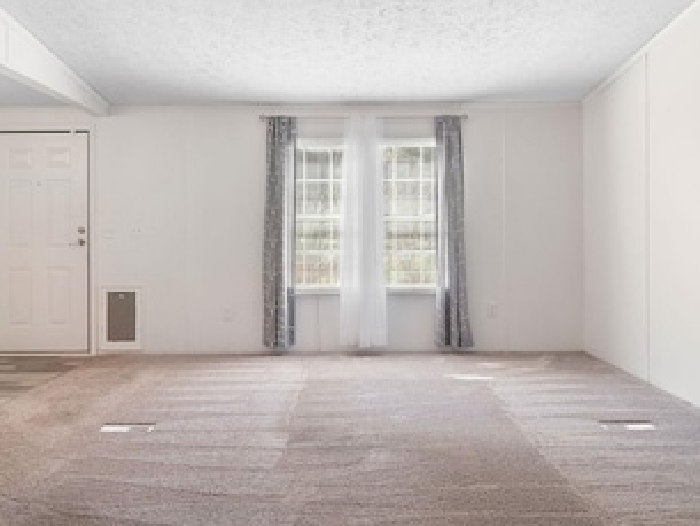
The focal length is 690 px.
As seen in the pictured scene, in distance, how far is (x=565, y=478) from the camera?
3.07 metres

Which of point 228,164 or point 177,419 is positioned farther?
point 228,164

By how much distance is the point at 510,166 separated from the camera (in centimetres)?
670

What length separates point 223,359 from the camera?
6.36 meters

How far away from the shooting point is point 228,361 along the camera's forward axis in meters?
6.22

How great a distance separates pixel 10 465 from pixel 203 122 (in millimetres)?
4126

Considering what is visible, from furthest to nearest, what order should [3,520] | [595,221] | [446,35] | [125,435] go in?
[595,221] > [446,35] > [125,435] > [3,520]

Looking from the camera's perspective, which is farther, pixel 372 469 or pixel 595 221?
pixel 595 221

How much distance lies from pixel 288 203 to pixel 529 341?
2.68 meters

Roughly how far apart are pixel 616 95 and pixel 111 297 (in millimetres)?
4952

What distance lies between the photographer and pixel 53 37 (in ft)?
15.5

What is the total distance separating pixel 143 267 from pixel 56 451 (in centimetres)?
339

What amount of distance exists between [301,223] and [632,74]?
3210mm

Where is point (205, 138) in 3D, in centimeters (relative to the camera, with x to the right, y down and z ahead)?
(-142, -122, 670)

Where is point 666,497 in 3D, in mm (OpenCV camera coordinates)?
(1267, 932, 2849)

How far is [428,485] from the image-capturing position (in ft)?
9.81

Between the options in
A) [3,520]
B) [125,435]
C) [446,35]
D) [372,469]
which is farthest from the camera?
[446,35]

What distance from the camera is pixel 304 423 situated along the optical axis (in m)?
4.02

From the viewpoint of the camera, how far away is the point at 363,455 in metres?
3.41

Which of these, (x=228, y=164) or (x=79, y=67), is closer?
(x=79, y=67)

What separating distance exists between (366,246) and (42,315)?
318 centimetres

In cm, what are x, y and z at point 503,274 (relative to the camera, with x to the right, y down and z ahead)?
(149, 10, 675)

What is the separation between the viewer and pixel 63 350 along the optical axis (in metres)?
6.68
